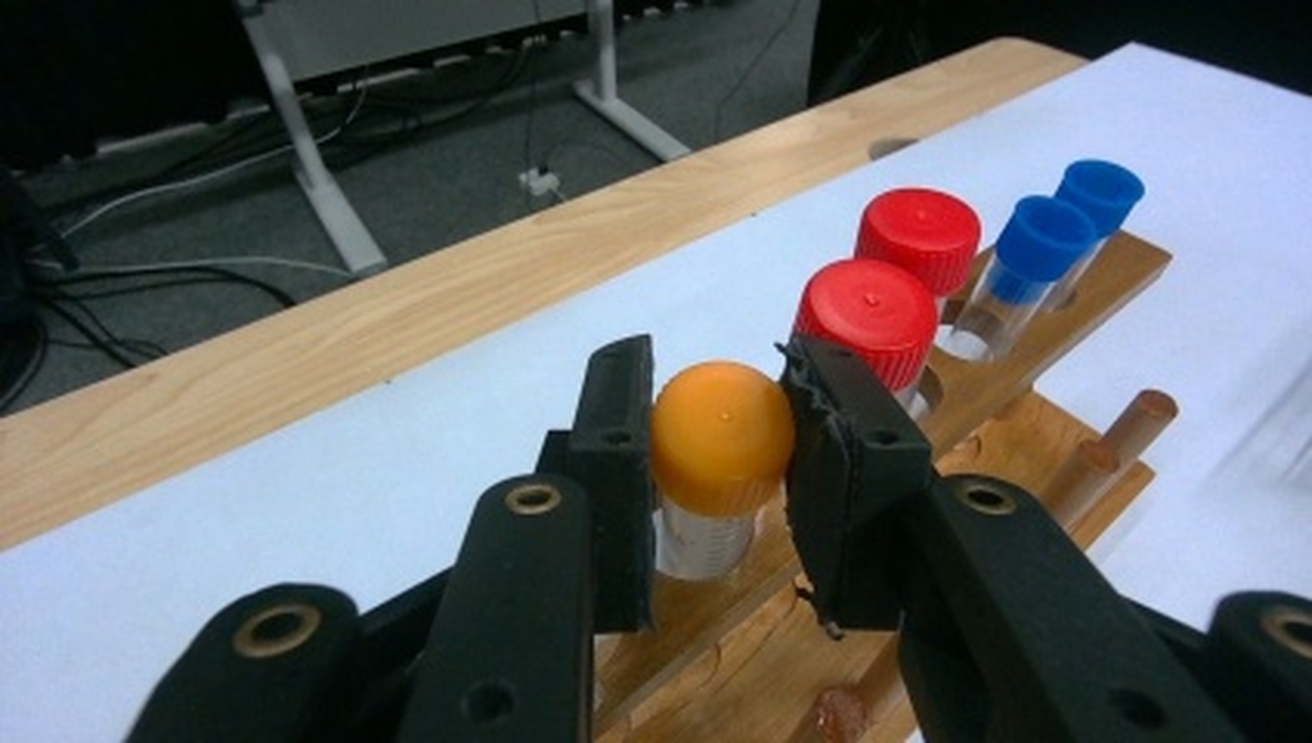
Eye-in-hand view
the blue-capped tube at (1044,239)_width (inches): 0.5
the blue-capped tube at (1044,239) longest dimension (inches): 1.6
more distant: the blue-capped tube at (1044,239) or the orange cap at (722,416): blue-capped tube
